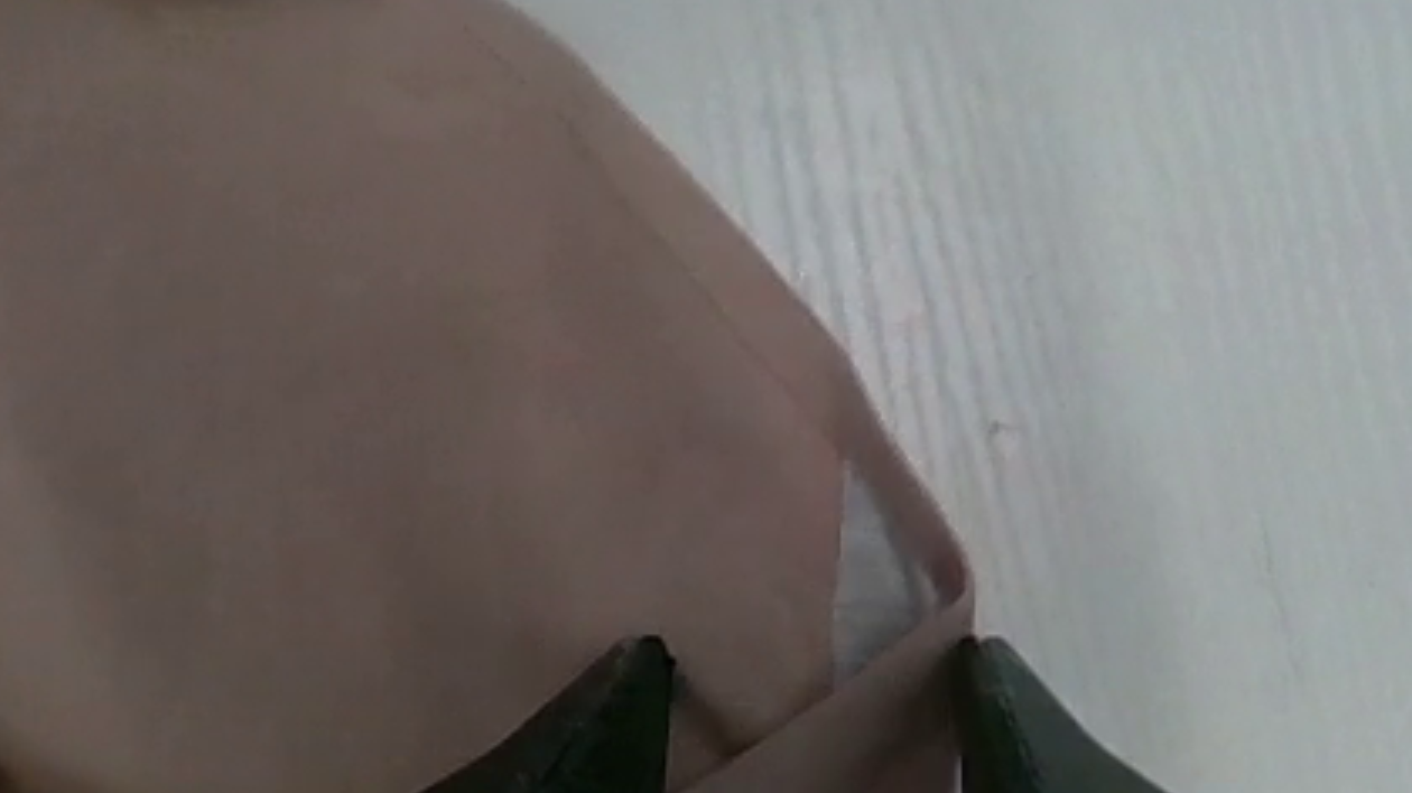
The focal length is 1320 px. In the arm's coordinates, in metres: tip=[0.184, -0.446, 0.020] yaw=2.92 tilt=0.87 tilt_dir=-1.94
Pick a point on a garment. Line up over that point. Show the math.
Garment: at (287, 374)
Where the gripper would land: (811, 654)
Gap right in the image ≈ -0.057 m
Gap up in the image ≈ 0.032 m
Image right, in the arm's axes = (cos(yaw), sin(yaw)) = (cos(2.92), sin(2.92)) = (-0.976, 0.220)
Image up, in the arm's axes = (-sin(yaw), cos(yaw)) = (-0.220, -0.976)
Move = gap right × image right + gap up × image up = -0.057 × (-0.976, 0.220) + 0.032 × (-0.220, -0.976) = (0.049, -0.044) m
Goal = tip + move = (0.184, -0.446) + (0.049, -0.044) = (0.233, -0.490) m
Length of the move = √(0.049² + (-0.044)²) = 0.066 m
Lined up before moving (within 0.02 m)? 0.066 ≥ 0.02, so no
